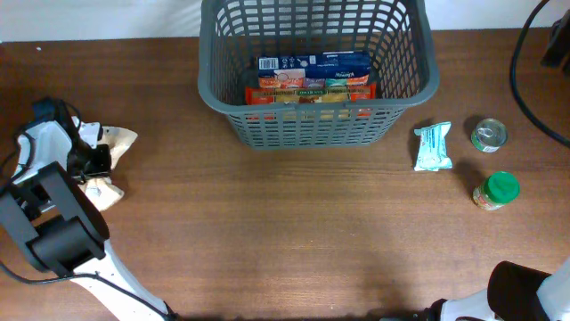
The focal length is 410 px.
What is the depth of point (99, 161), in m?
0.86
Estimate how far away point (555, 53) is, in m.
0.49
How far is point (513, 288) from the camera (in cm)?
45.4
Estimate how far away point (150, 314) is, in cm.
64.3
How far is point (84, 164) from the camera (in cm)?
81.3
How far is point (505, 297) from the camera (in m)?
0.47
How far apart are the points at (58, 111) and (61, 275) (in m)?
0.31
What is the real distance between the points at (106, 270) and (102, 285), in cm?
2.7
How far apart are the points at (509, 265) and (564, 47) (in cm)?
26.3
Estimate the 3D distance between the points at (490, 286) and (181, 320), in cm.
49.3
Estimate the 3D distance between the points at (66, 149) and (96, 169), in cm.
20.0
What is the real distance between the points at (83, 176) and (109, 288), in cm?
34.5
